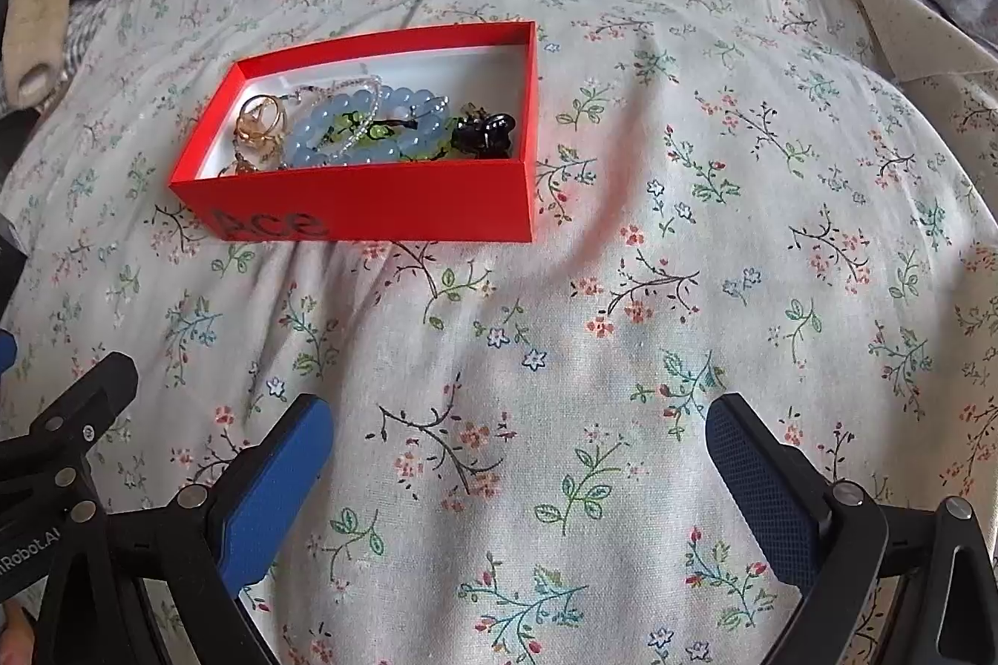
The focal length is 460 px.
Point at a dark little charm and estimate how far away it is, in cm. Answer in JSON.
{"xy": [484, 137], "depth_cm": 16.9}
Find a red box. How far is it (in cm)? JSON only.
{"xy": [476, 201], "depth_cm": 18.0}
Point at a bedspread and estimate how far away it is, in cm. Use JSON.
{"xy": [518, 533], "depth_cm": 14.4}
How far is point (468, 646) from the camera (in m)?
0.121
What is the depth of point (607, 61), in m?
0.267
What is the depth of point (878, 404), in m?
0.163
